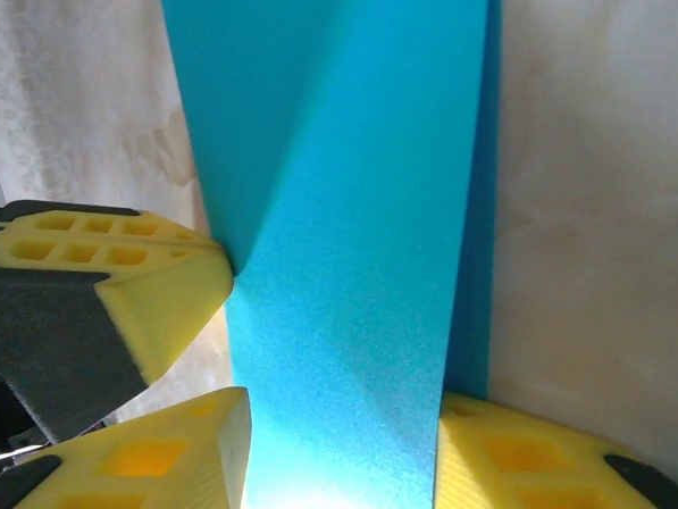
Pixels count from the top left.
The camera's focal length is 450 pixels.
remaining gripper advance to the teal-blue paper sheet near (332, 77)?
Looking down the gripper's axis, the fingertips are behind the teal-blue paper sheet near (332, 77) by 2.4 centimeters.

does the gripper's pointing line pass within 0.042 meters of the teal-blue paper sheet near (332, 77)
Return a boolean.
False

